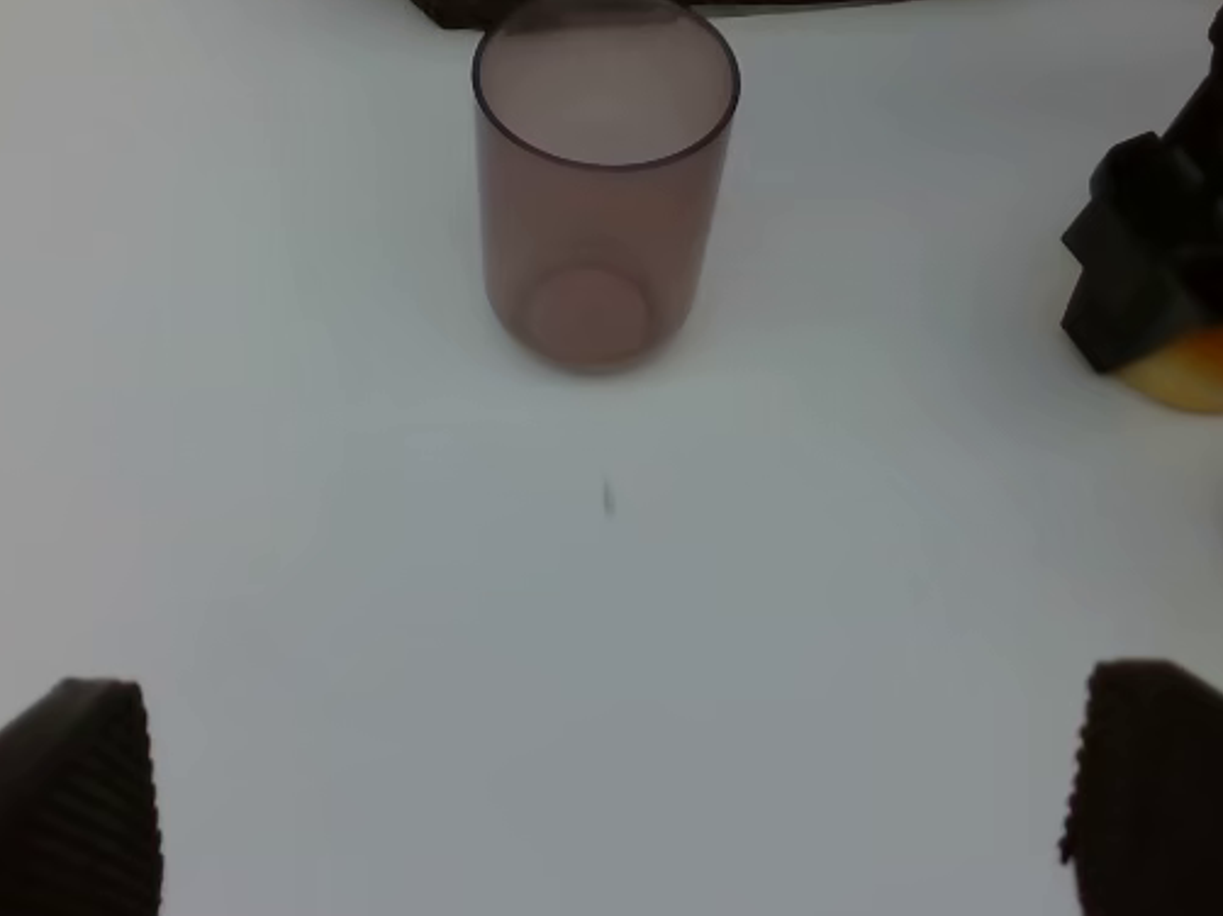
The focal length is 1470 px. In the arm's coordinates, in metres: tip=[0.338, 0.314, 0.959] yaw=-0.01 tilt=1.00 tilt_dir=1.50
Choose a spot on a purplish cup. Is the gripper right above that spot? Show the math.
Purplish cup: at (605, 179)
Going straight down, the gripper lands: below the image
Gap right in the image ≈ 0.019 m
Gap up in the image ≈ 0.189 m
Image right, in the arm's axes = (cos(yaw), sin(yaw)) = (cos(-0.01), sin(-0.01)) = (1.000, -0.010)
Image up, in the arm's axes = (-sin(yaw), cos(yaw)) = (0.010, 1.000)
Move = gap right × image right + gap up × image up = 0.019 × (1.000, -0.010) + 0.189 × (0.010, 1.000) = (0.021, 0.189) m
Goal = tip + move = (0.338, 0.314) + (0.021, 0.189) = (0.359, 0.503) m
Length of the move = √(0.021² + 0.189²) = 0.190 m
Lined up (within 0.02 m)? 0.190 ≥ 0.02, so no
